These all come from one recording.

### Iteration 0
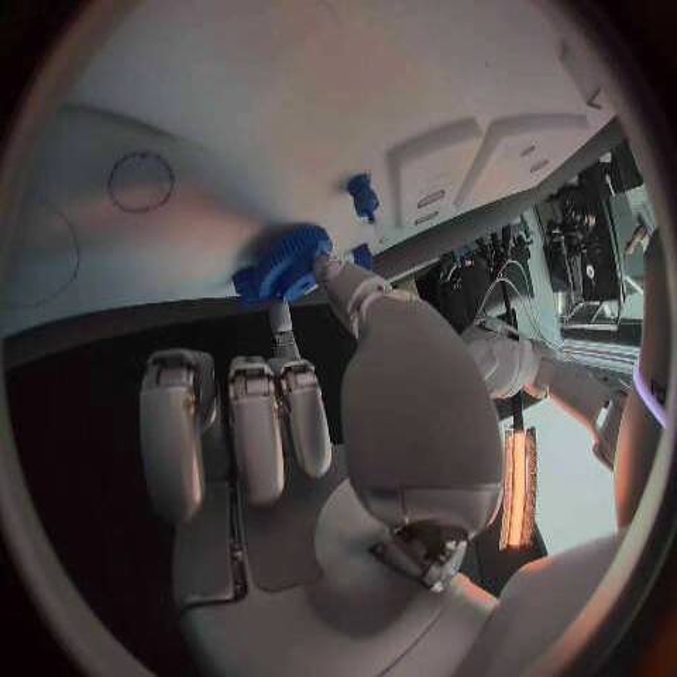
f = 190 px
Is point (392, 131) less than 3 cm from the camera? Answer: no
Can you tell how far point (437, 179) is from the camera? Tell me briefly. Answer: Somewhere near 10.2 cm.
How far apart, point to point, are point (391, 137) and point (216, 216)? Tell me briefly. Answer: About 8.8 cm, straight-line.

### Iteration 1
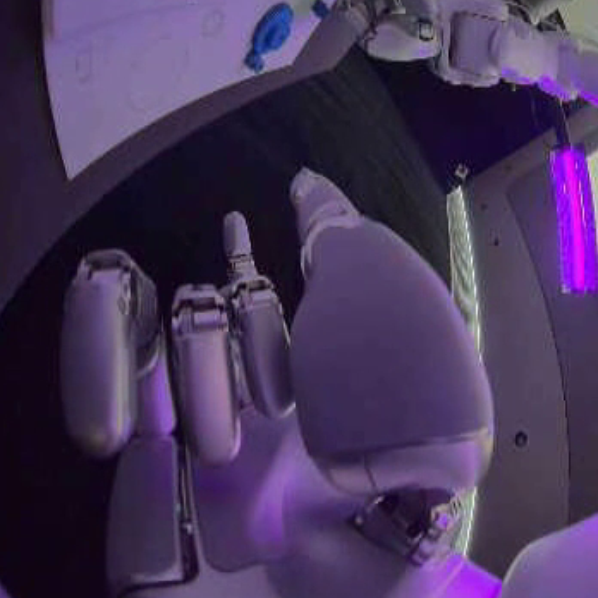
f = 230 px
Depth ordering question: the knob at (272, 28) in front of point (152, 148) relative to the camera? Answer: yes
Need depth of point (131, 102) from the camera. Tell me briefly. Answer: 13.6 cm from the camera.
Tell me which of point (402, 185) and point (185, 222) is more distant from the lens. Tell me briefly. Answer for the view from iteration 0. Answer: Point (402, 185).
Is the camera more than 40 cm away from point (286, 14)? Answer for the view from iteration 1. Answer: no
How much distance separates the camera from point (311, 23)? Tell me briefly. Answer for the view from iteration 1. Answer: Depth: 26.2 cm.
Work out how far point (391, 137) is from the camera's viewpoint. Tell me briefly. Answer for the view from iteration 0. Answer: Depth: 6.8 cm.
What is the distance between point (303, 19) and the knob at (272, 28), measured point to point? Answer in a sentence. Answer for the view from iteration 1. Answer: It's about 9.6 cm.
